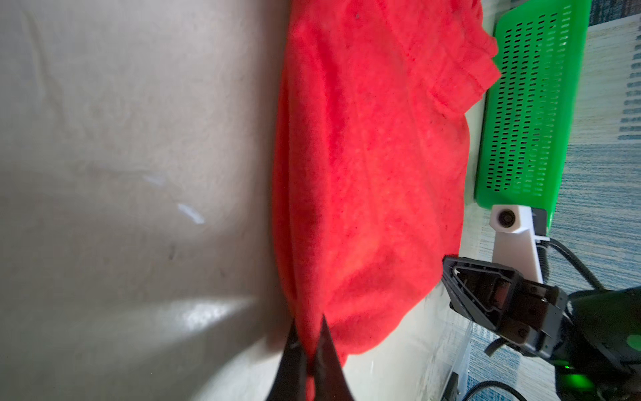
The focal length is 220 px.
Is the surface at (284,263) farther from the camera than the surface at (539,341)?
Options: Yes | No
No
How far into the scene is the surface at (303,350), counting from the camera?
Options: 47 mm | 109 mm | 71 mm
71 mm
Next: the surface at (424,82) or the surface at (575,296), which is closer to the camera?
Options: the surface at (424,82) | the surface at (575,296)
the surface at (424,82)
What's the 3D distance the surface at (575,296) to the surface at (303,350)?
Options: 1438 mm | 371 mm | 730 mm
371 mm
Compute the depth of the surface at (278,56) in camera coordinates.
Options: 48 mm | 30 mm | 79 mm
79 mm
